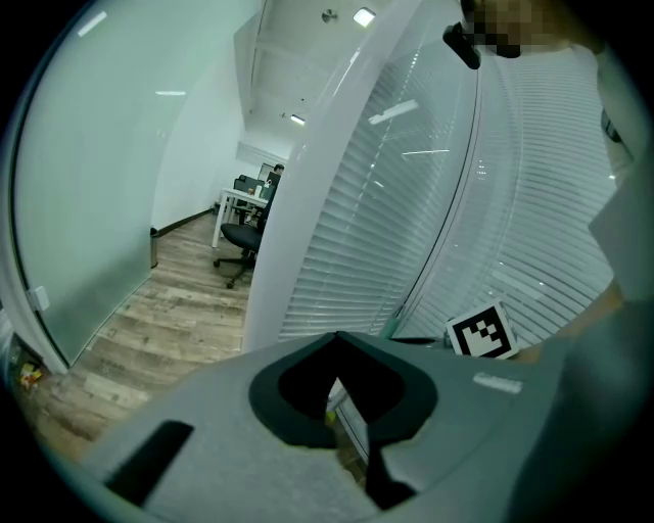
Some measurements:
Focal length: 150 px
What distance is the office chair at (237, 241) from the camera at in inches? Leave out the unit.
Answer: 46.4
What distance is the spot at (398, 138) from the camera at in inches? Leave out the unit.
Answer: 10.4
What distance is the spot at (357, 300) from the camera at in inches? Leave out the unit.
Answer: 15.8
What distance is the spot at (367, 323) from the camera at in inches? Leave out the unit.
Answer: 18.2
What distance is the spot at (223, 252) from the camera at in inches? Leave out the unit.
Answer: 67.6
